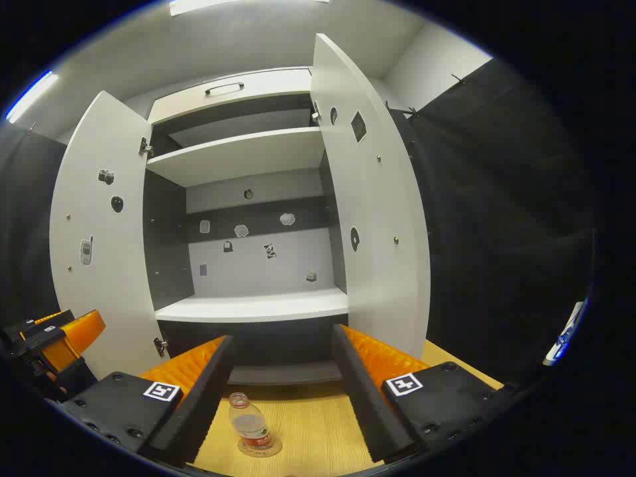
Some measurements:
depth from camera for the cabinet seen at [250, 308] Around 19.5in.
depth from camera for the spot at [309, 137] Around 18.2in.
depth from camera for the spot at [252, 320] Around 16.6in.
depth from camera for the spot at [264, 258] Around 29.1in.
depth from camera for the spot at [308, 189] Around 29.9in.
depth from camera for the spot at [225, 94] Around 16.3in.
